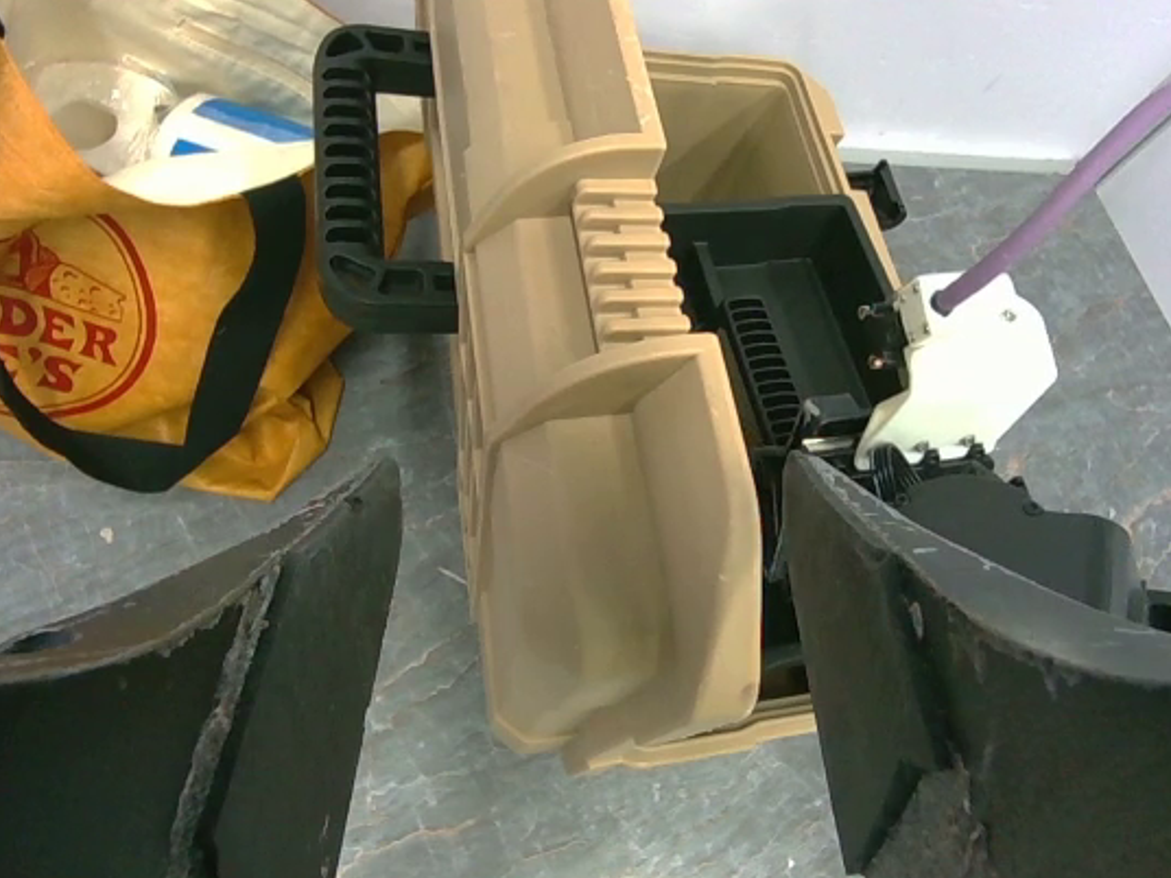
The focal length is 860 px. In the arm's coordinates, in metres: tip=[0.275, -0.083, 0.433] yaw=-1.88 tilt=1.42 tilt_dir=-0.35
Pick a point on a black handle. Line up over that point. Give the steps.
Black handle: pixel (379, 293)
Spot straight below the gripper: (554, 544)
Error right in the picture ≈ -0.047 m
Error up in the picture ≈ 0.116 m
Picture right, in the arm's axes = (cos(yaw), sin(yaw)) = (cos(-1.88), sin(-1.88)) = (-0.304, -0.953)
Picture up, in the arm's axes = (-sin(yaw), cos(yaw)) = (0.953, -0.304)
Move = error right × picture right + error up × picture up = -0.047 × (-0.304, -0.953) + 0.116 × (0.953, -0.304) = (0.125, 0.010) m
Goal = tip + move = (0.275, -0.083) + (0.125, 0.010) = (0.400, -0.073) m
Length of the move = √(0.125² + 0.010²) = 0.125 m
Lined up to begin with (within 0.02 m)? 0.125 ≥ 0.02, so no
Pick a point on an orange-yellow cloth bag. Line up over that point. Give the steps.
Orange-yellow cloth bag: pixel (149, 337)
Spot straight below the gripper: (554, 544)
Error right in the picture ≈ -0.172 m
Error up in the picture ≈ 0.196 m
Picture right, in the arm's axes = (cos(yaw), sin(yaw)) = (cos(-1.88), sin(-1.88)) = (-0.304, -0.953)
Picture up, in the arm's axes = (-sin(yaw), cos(yaw)) = (0.953, -0.304)
Move = error right × picture right + error up × picture up = -0.172 × (-0.304, -0.953) + 0.196 × (0.953, -0.304) = (0.239, 0.104) m
Goal = tip + move = (0.275, -0.083) + (0.239, 0.104) = (0.514, 0.021) m
Length of the move = √(0.239² + 0.104²) = 0.261 m
Lined up to begin with (within 0.02 m)? 0.261 ≥ 0.02, so no
